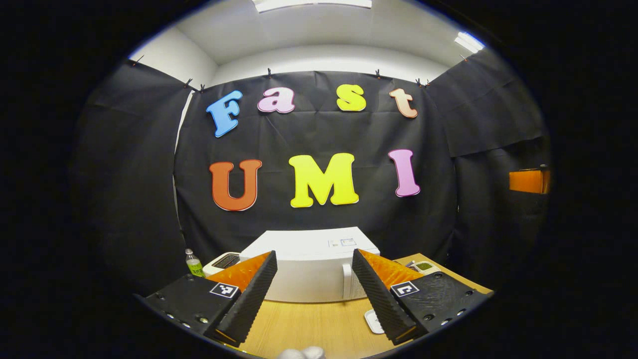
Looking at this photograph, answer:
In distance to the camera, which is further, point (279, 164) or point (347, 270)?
point (279, 164)

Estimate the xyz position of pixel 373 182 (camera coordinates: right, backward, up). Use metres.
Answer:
(0.282, -0.764, -0.006)

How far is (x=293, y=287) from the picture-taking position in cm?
34.9

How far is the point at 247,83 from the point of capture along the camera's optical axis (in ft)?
2.544

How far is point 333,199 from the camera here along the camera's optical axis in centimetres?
76.0

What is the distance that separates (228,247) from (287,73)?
48.04 inches

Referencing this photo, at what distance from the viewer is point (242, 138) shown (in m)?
0.751

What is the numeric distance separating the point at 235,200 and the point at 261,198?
0.450 feet

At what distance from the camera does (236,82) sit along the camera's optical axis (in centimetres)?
76.4

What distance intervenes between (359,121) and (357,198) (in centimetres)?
47.5

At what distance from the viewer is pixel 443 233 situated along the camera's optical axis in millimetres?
702

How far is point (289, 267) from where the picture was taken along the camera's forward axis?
34.9cm

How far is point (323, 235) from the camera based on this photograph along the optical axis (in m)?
0.520

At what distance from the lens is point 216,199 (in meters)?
0.690

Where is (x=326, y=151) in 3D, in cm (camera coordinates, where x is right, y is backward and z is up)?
(4.6, -78.2, 17.0)

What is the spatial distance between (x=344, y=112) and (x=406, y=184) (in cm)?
55.7

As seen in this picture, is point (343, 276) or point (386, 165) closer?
point (343, 276)

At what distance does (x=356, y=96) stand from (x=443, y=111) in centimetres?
64.2

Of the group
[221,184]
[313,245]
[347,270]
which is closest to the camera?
[347,270]

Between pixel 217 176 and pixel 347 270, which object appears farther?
pixel 217 176

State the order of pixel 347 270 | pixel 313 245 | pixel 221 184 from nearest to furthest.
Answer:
pixel 347 270, pixel 313 245, pixel 221 184

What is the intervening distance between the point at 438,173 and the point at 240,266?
1.007 metres

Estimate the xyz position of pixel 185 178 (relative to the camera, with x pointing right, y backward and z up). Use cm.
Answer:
(-71.7, -64.7, 2.2)
